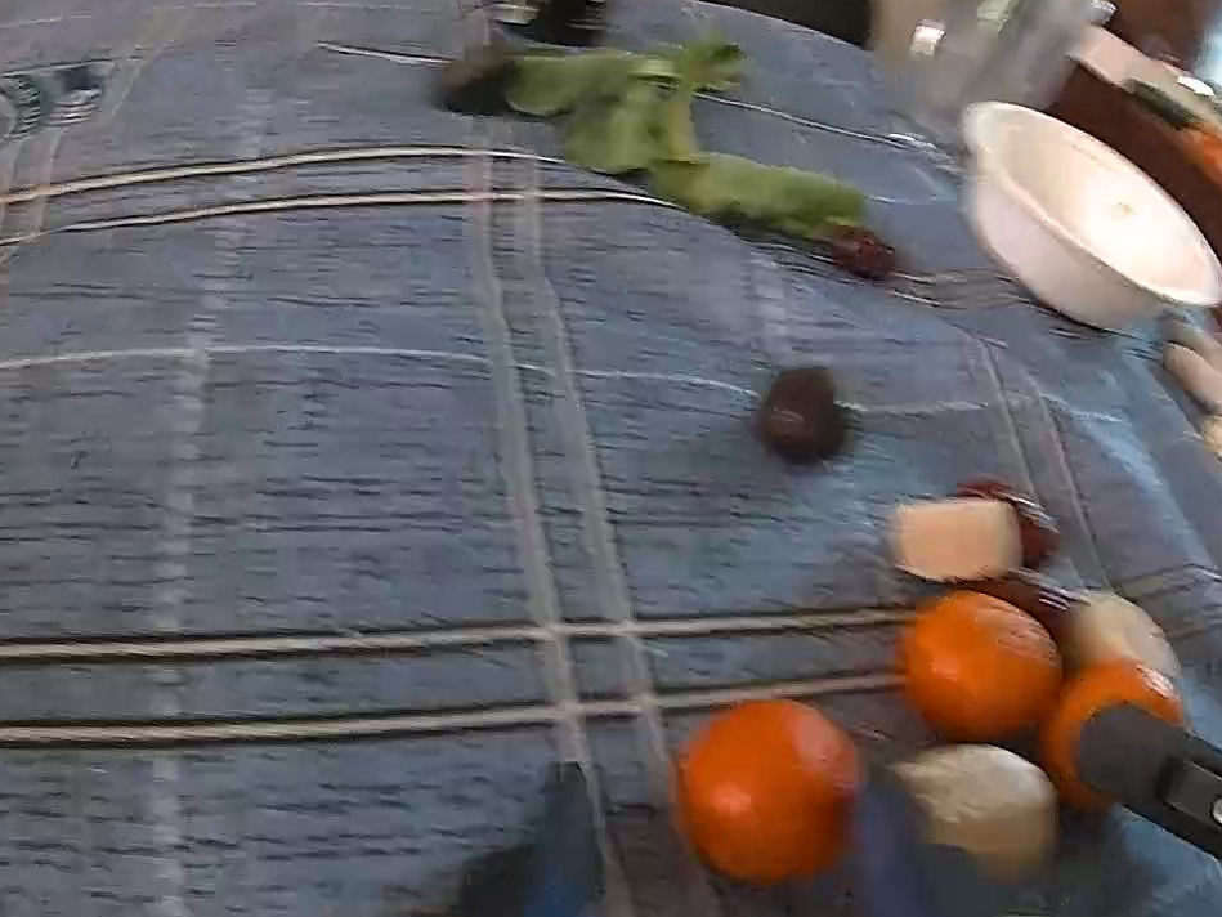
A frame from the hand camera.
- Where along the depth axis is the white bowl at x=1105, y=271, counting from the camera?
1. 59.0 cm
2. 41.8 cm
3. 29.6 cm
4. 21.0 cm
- 3
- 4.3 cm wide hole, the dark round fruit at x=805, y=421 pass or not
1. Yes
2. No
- 1
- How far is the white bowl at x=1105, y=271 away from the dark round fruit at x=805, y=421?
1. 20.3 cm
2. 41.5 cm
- 1
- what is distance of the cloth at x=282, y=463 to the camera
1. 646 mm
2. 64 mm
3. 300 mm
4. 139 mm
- 4
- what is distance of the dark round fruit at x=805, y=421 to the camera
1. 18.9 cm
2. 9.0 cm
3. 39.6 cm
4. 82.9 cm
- 1
